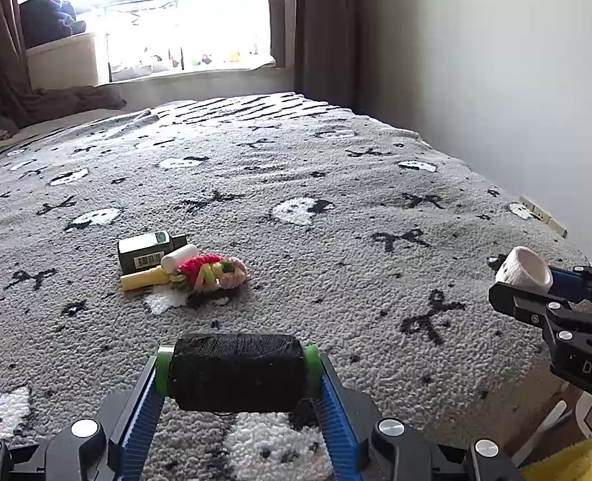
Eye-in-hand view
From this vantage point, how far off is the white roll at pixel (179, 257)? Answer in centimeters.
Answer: About 33.6 cm
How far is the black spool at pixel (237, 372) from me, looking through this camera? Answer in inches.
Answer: About 3.8 in
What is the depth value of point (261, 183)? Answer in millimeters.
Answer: About 560 mm
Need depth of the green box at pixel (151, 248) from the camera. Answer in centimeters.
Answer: About 35.6 cm
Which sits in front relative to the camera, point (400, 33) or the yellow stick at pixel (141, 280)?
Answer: The yellow stick at pixel (141, 280)
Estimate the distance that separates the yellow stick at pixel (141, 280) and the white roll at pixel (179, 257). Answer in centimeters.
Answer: About 5.0 cm
